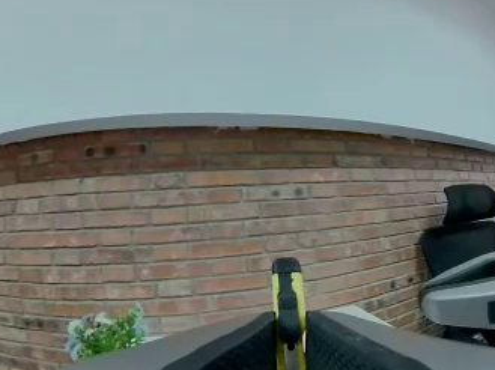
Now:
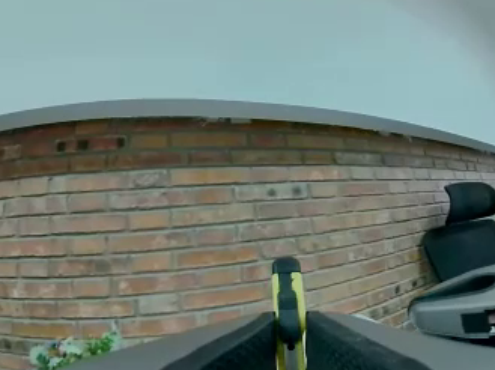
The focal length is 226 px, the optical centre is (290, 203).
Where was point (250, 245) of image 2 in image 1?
[255, 240]
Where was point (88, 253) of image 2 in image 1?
[115, 244]
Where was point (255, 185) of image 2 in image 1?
[260, 186]
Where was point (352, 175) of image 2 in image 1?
[352, 176]
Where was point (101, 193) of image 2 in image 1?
[127, 193]
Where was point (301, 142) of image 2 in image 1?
[304, 146]
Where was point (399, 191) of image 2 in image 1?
[398, 192]
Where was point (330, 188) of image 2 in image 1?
[330, 189]
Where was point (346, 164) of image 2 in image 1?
[347, 166]
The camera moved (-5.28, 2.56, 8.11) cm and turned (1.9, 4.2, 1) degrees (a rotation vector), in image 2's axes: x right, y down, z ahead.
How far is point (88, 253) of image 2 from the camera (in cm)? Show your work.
Same point in image 1: (115, 244)
Lens distortion: too large to triangulate
Estimated depth: about 50.4 cm
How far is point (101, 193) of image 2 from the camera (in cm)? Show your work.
Same point in image 1: (127, 193)
Lens distortion: too large to triangulate
Estimated depth: about 53.9 cm
